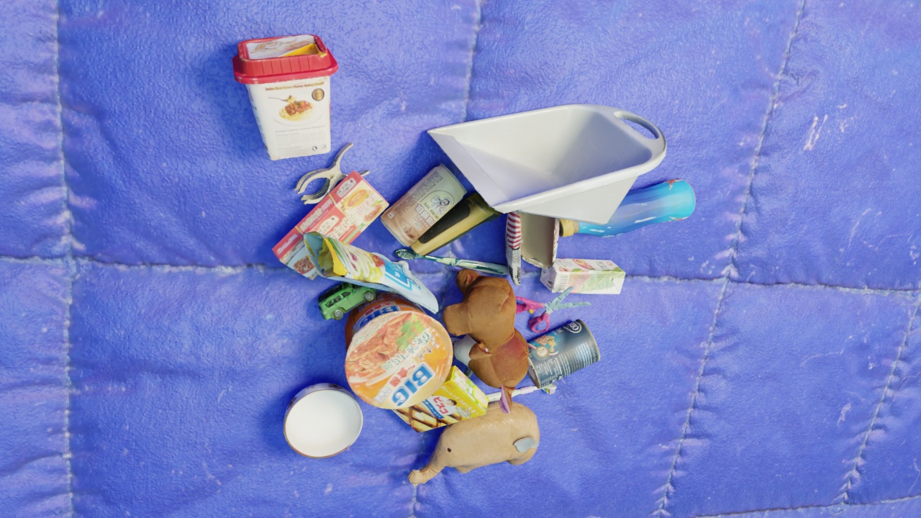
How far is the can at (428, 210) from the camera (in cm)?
91.5
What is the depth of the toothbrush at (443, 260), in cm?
98.4
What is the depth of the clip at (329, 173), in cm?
87.7
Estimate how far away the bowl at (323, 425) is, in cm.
97.6
